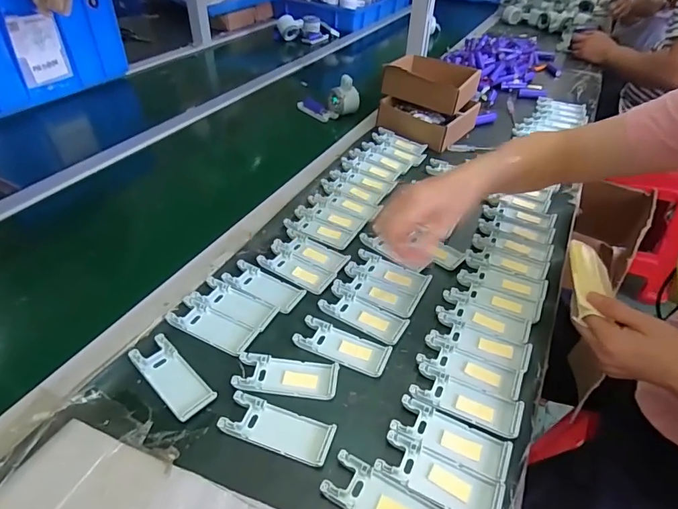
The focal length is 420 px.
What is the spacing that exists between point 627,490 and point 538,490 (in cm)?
10.3

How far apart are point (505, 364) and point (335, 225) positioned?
30.7 cm

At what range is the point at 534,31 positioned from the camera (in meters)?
1.588

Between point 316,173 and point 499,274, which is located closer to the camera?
point 499,274

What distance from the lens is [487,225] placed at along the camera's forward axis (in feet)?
2.097

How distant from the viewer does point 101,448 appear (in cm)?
37.2

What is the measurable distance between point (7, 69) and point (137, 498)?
2.997ft

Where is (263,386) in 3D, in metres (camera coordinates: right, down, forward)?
(-0.077, 0.134, 0.429)

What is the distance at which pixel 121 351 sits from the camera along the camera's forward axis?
449mm

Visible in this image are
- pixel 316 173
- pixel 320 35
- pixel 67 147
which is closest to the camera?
pixel 316 173

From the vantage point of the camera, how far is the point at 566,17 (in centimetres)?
155.1

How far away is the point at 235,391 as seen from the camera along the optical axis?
0.420m

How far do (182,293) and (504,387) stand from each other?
0.380 m

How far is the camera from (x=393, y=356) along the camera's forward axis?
18.23 inches

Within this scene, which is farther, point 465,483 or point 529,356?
point 529,356

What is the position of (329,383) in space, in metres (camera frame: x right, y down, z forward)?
(-0.009, 0.132, 0.434)

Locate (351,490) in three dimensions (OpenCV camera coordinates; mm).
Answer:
(11, 200, 359)

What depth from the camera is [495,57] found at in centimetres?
112.7

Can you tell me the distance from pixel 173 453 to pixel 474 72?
83.7cm

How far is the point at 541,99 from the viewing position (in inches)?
40.32

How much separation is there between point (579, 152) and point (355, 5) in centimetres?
121.0

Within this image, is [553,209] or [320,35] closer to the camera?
[553,209]

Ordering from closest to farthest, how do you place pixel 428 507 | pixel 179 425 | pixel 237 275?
pixel 428 507, pixel 179 425, pixel 237 275
